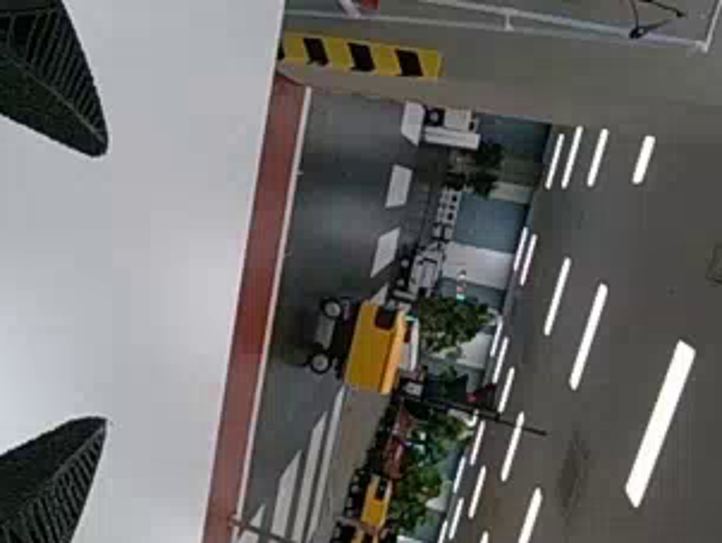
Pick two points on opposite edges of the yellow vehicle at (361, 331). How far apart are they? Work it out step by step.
Physical span ~ 72.3 cm
Edges: (349, 384), (368, 302)
Apparent span = sqrt((368 - 349)**2 + (384 - 302)**2) = 84 px
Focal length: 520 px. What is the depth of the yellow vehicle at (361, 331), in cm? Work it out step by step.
Distance from the camera = focal length * physical span / apparent span = 520 * 72.3 / 84 = 447.6 cm
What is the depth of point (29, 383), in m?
0.317
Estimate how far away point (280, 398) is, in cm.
421.4
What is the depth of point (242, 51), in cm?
46.8
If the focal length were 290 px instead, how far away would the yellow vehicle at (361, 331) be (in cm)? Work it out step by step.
Distance from the camera = focal length * physical span / apparent span = 290 * 72.3 / 84 = 249.6 cm
